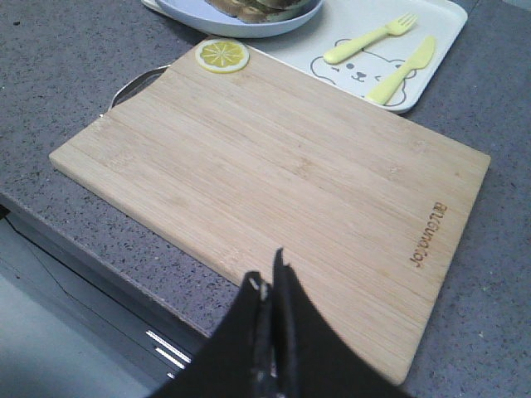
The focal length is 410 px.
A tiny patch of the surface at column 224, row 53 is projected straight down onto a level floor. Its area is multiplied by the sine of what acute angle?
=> 88 deg.
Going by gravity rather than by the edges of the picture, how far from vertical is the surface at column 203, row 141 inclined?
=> 89 deg.
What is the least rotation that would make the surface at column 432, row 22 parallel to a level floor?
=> 0 deg.
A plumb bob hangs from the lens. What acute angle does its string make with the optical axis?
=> 35 deg.
